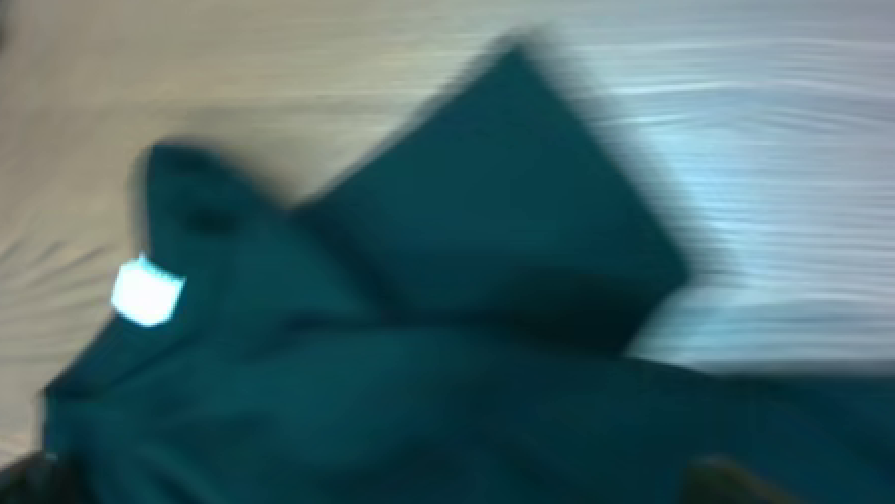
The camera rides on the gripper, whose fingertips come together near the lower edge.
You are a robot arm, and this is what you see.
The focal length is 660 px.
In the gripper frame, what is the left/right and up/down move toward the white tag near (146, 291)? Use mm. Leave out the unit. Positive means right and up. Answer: -131, -105
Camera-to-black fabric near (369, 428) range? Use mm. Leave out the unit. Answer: 309
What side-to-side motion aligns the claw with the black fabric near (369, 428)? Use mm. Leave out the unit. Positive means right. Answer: -4
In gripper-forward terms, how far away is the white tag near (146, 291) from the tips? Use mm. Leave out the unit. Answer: 254
